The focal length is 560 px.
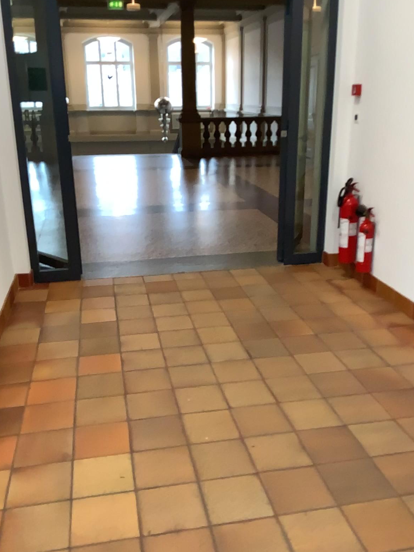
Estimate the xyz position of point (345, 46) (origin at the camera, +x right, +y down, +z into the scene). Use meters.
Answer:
(1.12, -1.86, 4.45)

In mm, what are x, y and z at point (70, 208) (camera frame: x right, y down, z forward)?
(-1123, -559, 4588)

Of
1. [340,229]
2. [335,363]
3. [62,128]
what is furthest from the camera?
[340,229]

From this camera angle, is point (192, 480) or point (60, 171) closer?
point (192, 480)

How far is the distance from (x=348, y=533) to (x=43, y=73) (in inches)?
145

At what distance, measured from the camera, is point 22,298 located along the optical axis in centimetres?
423

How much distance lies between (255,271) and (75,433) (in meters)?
2.58

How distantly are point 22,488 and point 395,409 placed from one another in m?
1.77

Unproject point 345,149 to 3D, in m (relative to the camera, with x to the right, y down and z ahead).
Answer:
(1.17, -1.07, 4.68)

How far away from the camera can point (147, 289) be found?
4.43 m

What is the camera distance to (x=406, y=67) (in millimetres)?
3667

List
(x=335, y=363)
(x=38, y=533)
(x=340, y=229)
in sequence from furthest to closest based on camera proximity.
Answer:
1. (x=340, y=229)
2. (x=335, y=363)
3. (x=38, y=533)

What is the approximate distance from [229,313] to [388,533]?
2.12 m

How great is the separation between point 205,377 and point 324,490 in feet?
3.39

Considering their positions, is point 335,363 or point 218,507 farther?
point 335,363

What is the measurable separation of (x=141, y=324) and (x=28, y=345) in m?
0.75

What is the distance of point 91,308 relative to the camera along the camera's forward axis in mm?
4065

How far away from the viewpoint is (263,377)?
10.2ft

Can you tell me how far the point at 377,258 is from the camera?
14.3ft

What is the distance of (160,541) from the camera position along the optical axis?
6.50 ft

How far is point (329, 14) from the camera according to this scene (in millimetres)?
4434

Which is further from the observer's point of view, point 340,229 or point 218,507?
point 340,229

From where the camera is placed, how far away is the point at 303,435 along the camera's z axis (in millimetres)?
2584
